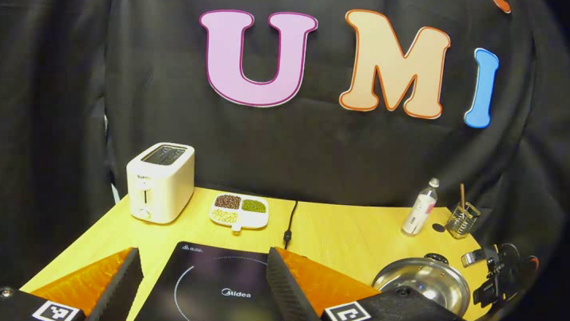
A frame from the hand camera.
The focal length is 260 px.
Say the depth of the point at (x=289, y=142). Give it in centimeters.
75 cm
Is the induction cooktop at (x=217, y=319) nearer to the camera than the point at (x=347, y=255), or the other way round?
The induction cooktop at (x=217, y=319)
What depth does the camera see the point at (x=340, y=50) at? Give it in centimeters.
66 cm
Which one is less deep in the scene, the point at (x=81, y=169) or the point at (x=52, y=210)?
The point at (x=52, y=210)
